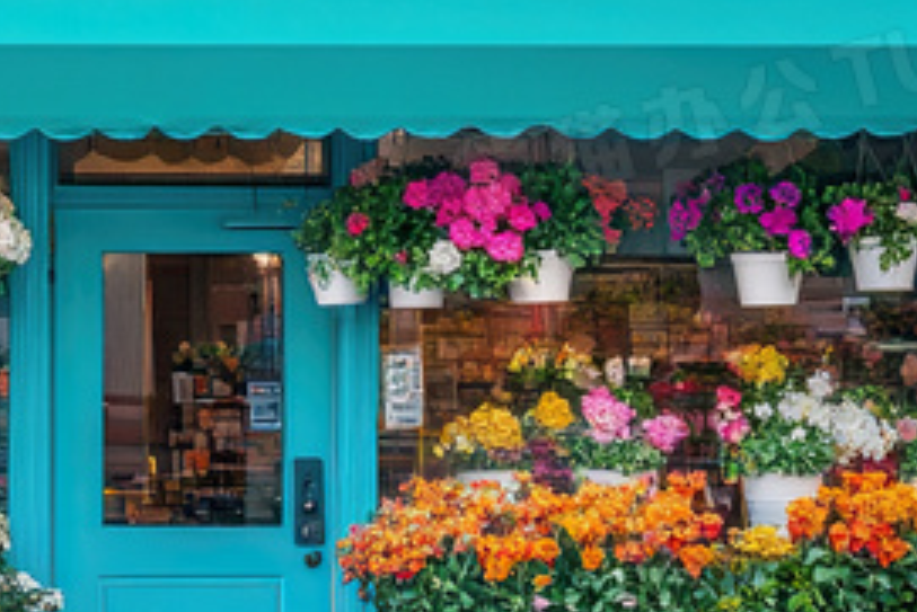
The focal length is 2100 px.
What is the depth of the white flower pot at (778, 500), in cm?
736.7
